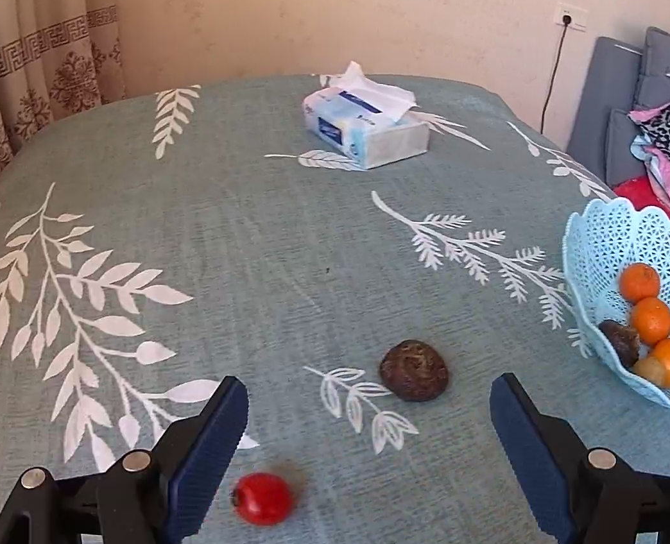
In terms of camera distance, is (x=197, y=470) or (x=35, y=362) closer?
(x=197, y=470)

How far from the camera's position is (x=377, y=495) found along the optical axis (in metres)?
0.182

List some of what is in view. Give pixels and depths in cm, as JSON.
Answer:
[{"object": "small red fruit", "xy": [264, 499], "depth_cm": 16.1}, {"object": "dark wrinkled fruit", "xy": [413, 371], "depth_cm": 21.8}, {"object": "bench", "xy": [245, 251], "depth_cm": 31.2}]

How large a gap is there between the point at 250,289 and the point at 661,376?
0.307 m

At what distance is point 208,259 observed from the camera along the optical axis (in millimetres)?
304

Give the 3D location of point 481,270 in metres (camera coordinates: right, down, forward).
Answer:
(0.118, -0.001, 0.305)

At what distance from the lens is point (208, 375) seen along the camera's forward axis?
233 mm

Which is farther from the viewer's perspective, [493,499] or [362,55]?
[362,55]

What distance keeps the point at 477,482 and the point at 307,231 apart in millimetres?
232

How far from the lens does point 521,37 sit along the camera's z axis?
1117 mm

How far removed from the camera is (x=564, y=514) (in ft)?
0.181

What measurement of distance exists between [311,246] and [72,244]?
0.223 m

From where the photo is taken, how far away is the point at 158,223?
1.084 ft

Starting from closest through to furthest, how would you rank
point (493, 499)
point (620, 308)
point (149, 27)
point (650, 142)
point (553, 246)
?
point (493, 499), point (620, 308), point (553, 246), point (149, 27), point (650, 142)

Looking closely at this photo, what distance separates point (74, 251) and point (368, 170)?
0.983 feet

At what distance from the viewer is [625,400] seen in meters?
0.214

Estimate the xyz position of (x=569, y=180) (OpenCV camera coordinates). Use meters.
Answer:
(0.285, -0.114, 0.414)

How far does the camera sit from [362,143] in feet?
1.256
